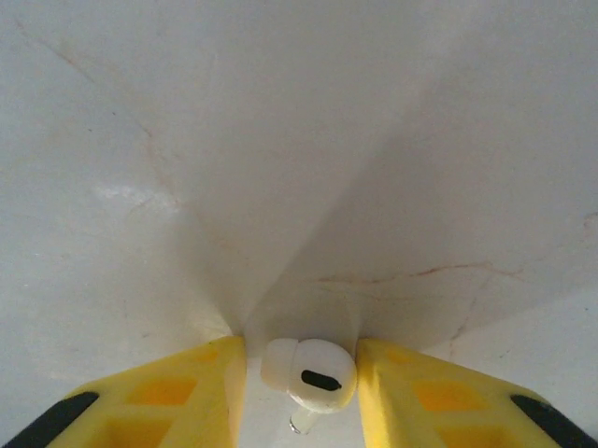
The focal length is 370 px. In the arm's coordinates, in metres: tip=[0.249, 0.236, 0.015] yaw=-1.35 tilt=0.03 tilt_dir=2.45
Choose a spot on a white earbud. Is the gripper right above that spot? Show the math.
White earbud: pixel (314, 371)
Going straight down, the gripper lands at: (302, 355)
Error right in the image ≈ 0.003 m
Error up in the image ≈ 0.005 m, after correcting for the viewing angle (in raw pixels, the point is below the landing spot)
Image right, in the arm's axes = (cos(yaw), sin(yaw)) = (cos(-1.35), sin(-1.35)) = (0.219, -0.976)
Image up, in the arm's axes = (-sin(yaw), cos(yaw)) = (0.976, 0.219)
Move = error right × image right + error up × image up = 0.003 × (0.219, -0.976) + 0.005 × (0.976, 0.219) = (0.006, -0.002) m
Target = tip + move = (0.249, 0.236) + (0.006, -0.002) = (0.255, 0.234) m
Length of the move = √(0.006² + (-0.002)²) = 0.006 m
Lined up (within 0.02 m)? 0.006 < 0.02, so yes
